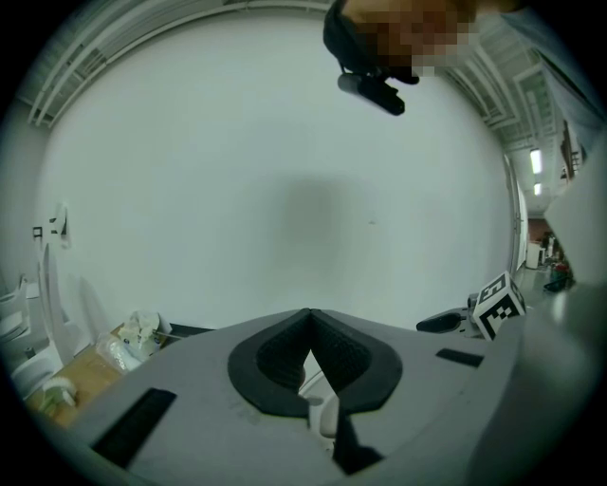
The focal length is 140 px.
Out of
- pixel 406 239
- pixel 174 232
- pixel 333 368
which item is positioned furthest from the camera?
pixel 406 239

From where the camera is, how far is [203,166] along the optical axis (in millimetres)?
341

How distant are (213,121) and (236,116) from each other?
0.077 m

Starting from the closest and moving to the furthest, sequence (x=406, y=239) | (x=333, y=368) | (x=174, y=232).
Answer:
1. (x=333, y=368)
2. (x=174, y=232)
3. (x=406, y=239)

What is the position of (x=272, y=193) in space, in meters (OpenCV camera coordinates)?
(-0.087, -0.132, 0.375)

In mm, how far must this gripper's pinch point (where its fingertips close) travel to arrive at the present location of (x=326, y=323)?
25

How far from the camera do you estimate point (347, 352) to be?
0.067 metres

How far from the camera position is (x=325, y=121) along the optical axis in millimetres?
374

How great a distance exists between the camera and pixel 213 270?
36.8 centimetres

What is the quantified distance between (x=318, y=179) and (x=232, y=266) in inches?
13.52

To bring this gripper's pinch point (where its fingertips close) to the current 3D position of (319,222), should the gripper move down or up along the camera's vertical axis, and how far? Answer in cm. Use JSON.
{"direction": "up", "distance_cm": 10.6}

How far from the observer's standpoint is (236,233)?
0.370m

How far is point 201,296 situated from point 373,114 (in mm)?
851

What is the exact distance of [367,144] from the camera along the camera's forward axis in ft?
1.303

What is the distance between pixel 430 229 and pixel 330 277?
0.444 m

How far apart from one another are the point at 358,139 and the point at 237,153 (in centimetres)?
38.1

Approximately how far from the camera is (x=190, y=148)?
0.328 m

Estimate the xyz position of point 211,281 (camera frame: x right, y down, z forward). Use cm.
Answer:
(-27.0, 11.8, 36.9)

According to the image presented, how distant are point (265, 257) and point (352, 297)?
29.7 cm

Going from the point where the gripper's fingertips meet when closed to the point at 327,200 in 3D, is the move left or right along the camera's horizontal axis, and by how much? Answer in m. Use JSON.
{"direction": "right", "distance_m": 0.058}

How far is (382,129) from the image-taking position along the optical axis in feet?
1.312

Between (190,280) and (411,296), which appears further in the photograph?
(411,296)

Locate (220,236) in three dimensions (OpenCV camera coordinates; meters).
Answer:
(-0.233, -0.013, 0.365)

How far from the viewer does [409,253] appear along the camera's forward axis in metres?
0.446

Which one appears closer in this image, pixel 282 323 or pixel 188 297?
pixel 282 323

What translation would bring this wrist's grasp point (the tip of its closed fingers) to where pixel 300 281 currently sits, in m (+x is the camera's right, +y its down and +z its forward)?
(-0.020, 0.062, 0.292)
